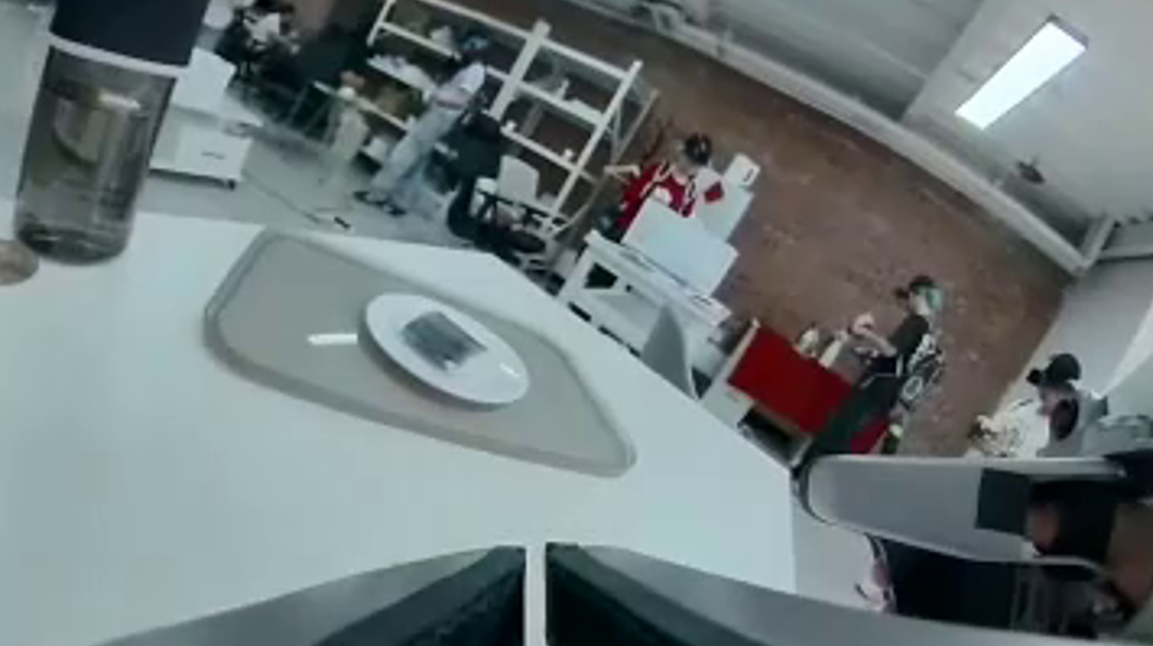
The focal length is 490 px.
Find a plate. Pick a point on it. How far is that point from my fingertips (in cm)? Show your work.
Where the fingertips would meet: at (567, 525), depth ≈ 11.0 cm
Plate: at (492, 374), depth ≈ 43.0 cm
Ahead = object depth - fingertip depth = 43.0 - 11.0 = 32.0 cm
Right of the fingertips ≈ -4.5 cm
Down from the fingertips ≈ 1.4 cm
Straight-line distance = sqrt(ahead^2 + right^2 + down^2) = sqrt(32.0^2 + (-4.5)^2 + 1.4^2) = 32.3 cm
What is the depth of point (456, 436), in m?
0.330
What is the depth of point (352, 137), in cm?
445.2
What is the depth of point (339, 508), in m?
0.230
